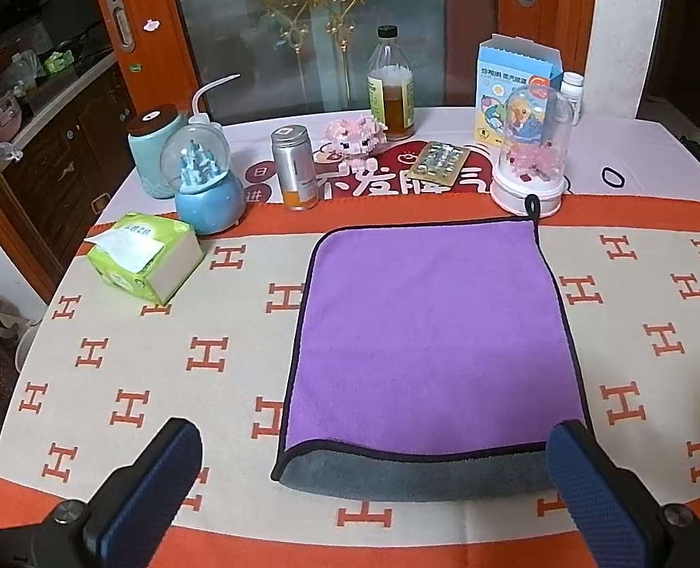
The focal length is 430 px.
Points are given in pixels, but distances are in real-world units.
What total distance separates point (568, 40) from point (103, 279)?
90.5cm

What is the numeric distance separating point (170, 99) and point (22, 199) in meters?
0.811

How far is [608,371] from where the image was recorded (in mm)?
376

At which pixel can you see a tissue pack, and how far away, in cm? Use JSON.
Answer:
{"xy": [145, 255], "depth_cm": 47.3}

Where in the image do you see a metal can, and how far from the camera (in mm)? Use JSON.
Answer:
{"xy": [295, 166], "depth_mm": 542}

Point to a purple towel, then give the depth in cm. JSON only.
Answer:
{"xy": [435, 334], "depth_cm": 42.8}

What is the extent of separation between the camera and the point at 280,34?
72.5cm

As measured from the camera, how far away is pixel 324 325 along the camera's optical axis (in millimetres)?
450

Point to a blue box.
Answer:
[515,80]

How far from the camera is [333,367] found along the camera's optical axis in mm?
415

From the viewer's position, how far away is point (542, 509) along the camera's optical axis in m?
0.299

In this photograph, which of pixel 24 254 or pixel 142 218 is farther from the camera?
pixel 24 254

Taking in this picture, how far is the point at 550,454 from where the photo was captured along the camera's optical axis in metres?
0.105

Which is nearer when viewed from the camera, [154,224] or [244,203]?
[154,224]

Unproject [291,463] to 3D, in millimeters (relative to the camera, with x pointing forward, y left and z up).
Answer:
(330, 50, -149)

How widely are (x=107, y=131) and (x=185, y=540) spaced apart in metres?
1.866

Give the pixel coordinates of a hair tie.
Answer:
[615, 175]

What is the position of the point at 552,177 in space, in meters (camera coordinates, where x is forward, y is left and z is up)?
(0.510, -0.268, 0.146)

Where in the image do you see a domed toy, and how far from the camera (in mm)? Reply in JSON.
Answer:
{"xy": [531, 155], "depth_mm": 490}

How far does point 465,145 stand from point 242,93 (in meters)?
0.482

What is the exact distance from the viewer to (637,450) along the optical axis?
31.4 cm

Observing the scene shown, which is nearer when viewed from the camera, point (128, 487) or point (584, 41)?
point (128, 487)

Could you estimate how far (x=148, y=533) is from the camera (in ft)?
0.251
